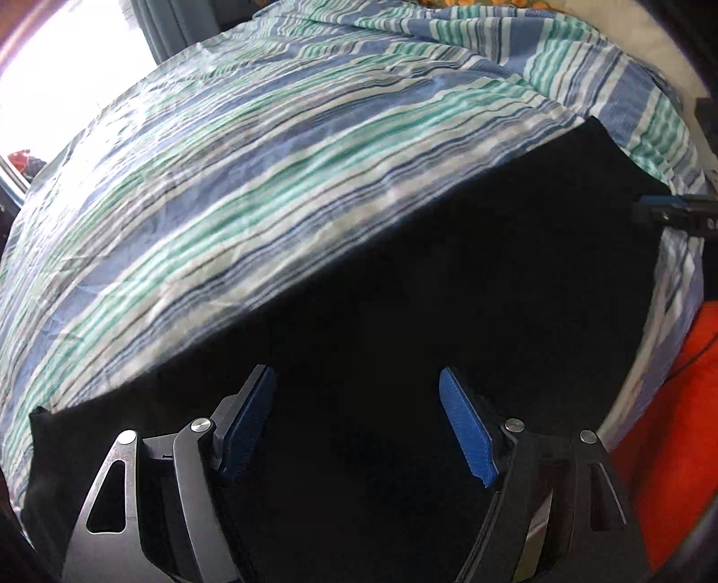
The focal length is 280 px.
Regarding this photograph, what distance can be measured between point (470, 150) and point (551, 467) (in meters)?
0.221

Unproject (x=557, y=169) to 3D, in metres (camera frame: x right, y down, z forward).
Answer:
(0.170, -0.106, 0.167)

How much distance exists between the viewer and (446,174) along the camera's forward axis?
0.183 metres

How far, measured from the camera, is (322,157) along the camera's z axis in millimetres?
218

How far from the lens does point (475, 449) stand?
7.2 cm

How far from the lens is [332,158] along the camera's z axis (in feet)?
0.703

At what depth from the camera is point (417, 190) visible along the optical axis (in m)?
0.180

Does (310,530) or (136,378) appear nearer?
(310,530)

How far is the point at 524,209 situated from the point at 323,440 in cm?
18.8

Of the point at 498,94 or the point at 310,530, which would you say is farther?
the point at 498,94

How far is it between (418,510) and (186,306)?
18.8cm

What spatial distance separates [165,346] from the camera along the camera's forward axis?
0.514ft

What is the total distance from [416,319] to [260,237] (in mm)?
121

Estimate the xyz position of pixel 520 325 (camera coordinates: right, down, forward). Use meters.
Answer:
(0.088, 0.015, 0.128)

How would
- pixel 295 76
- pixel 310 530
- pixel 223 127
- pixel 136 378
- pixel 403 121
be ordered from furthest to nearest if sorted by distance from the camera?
pixel 295 76, pixel 223 127, pixel 403 121, pixel 136 378, pixel 310 530

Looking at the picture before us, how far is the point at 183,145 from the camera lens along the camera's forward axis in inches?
11.04

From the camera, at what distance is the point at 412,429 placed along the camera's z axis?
0.117 metres
